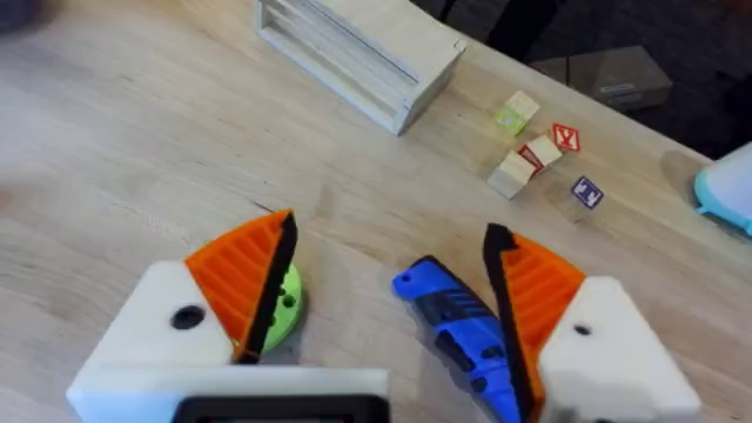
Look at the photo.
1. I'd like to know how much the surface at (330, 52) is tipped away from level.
61°
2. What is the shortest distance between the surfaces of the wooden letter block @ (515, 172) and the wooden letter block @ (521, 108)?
5 centimeters
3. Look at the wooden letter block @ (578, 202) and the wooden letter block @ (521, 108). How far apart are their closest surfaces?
7 centimeters
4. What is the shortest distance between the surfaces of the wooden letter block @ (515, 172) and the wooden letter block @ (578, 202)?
4 centimeters
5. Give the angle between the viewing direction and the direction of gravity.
29°
